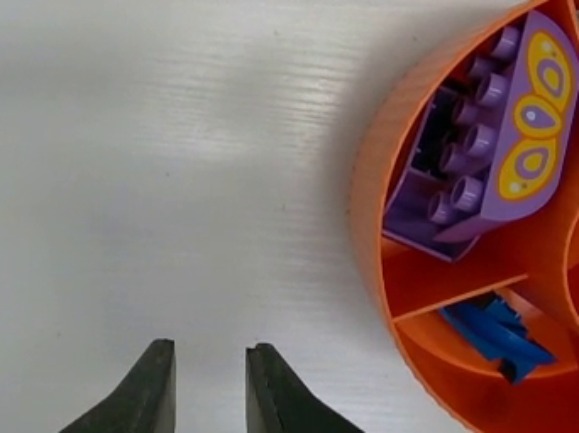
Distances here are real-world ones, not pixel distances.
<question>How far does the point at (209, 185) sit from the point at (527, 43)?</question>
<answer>about 14.0cm</answer>
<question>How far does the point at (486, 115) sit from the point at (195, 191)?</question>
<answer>about 13.1cm</answer>
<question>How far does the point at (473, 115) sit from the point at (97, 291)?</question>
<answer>about 17.6cm</answer>
